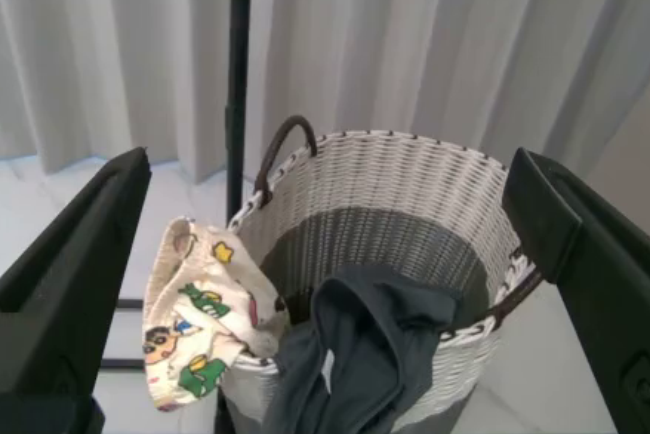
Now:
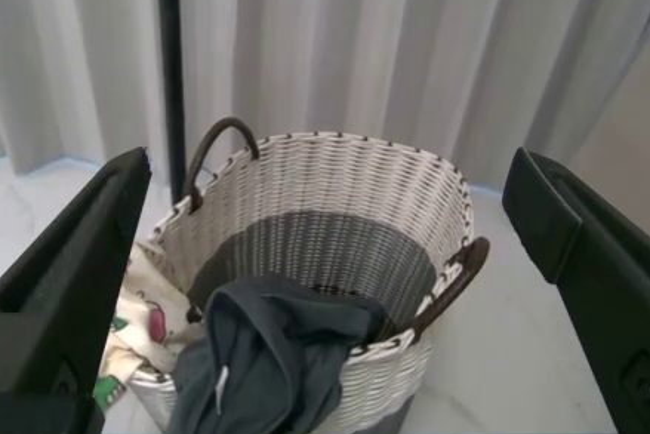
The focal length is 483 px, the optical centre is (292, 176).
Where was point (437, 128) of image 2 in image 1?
[464, 128]
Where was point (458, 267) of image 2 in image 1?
[523, 259]
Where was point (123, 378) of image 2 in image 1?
[229, 362]
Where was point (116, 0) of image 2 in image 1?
[151, 1]
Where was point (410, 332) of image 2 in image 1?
[491, 319]
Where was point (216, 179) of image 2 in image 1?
[283, 175]
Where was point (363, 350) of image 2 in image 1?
[451, 335]
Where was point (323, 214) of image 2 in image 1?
[370, 210]
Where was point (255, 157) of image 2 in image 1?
[313, 154]
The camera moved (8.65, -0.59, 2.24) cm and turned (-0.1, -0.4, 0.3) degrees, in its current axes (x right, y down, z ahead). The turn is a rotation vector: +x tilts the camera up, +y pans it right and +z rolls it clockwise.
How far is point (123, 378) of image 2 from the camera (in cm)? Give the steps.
Same point in image 1: (229, 362)
Lens distortion: small
With the camera's turn undone = (229, 362) rotated by (0.1, 0.4, -0.3) degrees = (233, 361)
Disparity in x = 233 - 123 = 110 px
Pixels from centre = 233 - 292 = -59 px
Depth = (focal length × move right - pixels from centre × move ahead) / disparity = (483 × 8.65 - (-59) × 2.24) / 110 = (4177.95 - (-132.16)) / 110 = 4310.11 / 110 = 39.2 cm
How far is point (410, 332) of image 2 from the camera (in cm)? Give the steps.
Same point in image 1: (491, 319)
Lens distortion: small
With the camera's turn undone = (491, 319) rotated by (0.1, 0.4, -0.3) degrees = (496, 317)
Disparity in x = 496 - 410 = 86 px
Pixels from centre = 496 - 292 = 204 px
Depth = (focal length × move right - pixels from centre × move ahead) / disparity = (483 × 8.65 - 204 × 2.24) / 86 = (4177.95 - 456.96) / 86 = 3720.99 / 86 = 43.3 cm
